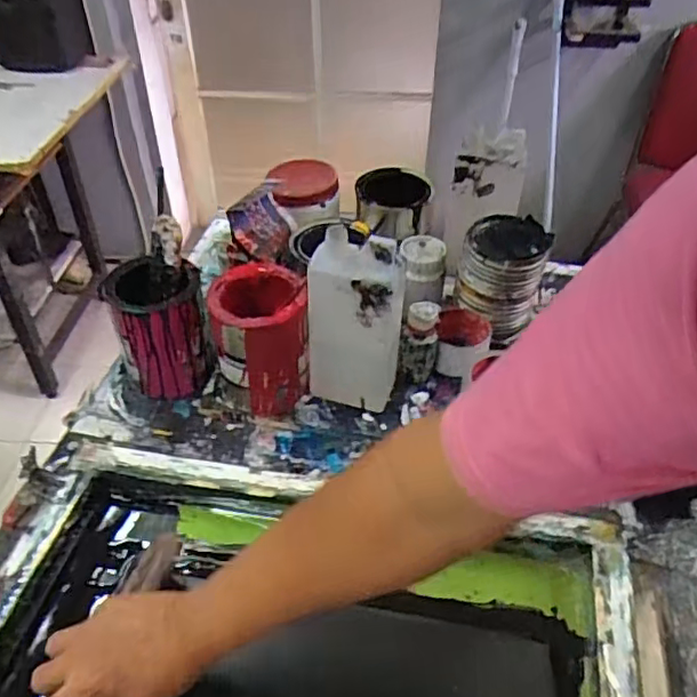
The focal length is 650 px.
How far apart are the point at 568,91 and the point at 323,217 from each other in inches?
55.95

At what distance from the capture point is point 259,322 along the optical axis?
0.692 m

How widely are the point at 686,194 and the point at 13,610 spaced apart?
0.609 meters

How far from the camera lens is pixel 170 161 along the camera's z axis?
257.7cm

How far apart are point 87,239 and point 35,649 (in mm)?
1715

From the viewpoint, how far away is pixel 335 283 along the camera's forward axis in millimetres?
657

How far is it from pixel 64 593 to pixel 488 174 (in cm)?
68.4

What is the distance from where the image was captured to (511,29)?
73.15 inches

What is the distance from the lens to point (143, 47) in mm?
1917

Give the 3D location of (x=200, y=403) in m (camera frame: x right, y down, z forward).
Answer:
(-0.182, 0.068, 0.797)

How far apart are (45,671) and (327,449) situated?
35.3cm

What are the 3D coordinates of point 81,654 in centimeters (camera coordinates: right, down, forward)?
(-19.9, 22.8, 48.3)

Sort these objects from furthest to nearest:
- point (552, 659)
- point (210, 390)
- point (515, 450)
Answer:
point (210, 390) → point (552, 659) → point (515, 450)

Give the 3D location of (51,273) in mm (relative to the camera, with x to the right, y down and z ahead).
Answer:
(-896, -226, 1957)

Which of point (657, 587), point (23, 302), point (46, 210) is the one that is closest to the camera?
point (657, 587)

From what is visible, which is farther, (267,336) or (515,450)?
(267,336)

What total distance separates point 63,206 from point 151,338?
1.430 meters

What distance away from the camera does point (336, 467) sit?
0.729 m

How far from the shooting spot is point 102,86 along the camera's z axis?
1.707 m

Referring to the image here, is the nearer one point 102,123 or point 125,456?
point 125,456

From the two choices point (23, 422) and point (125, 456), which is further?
point (23, 422)

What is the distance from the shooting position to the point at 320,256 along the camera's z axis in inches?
25.66

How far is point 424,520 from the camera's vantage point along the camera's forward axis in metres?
0.386
